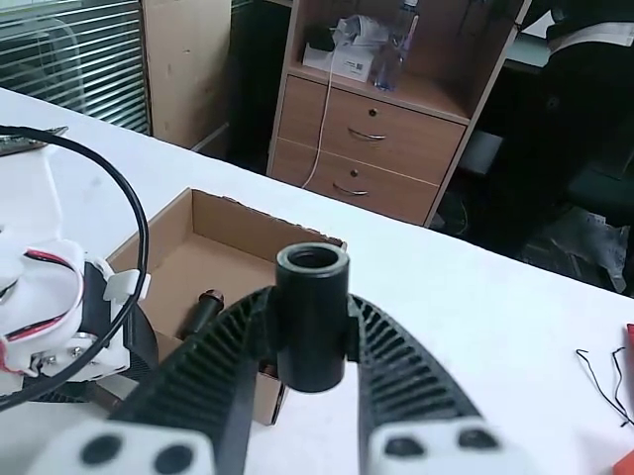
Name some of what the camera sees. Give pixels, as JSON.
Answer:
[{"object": "short black cylindrical sleeve", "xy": [314, 272]}]

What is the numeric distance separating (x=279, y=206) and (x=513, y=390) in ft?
1.044

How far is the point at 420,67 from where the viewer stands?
1.750m

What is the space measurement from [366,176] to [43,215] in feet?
5.071

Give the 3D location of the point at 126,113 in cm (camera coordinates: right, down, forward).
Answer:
(-64.2, -40.2, 144.5)

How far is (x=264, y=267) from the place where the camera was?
1.457 ft

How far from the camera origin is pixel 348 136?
1.609m

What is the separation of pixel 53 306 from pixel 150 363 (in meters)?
0.073

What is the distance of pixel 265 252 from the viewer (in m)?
0.449

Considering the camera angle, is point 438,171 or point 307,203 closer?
point 307,203

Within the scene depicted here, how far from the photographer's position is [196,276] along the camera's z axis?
1.348ft

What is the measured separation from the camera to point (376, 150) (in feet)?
5.312

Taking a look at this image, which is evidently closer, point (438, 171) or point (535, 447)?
point (535, 447)

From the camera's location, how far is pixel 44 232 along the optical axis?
0.597 feet

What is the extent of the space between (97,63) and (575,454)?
4.575ft

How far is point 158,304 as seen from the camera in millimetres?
374

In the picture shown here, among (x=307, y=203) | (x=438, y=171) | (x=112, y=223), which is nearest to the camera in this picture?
(x=112, y=223)

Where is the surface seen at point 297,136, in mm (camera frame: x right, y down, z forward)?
(-103, -377, 1650)
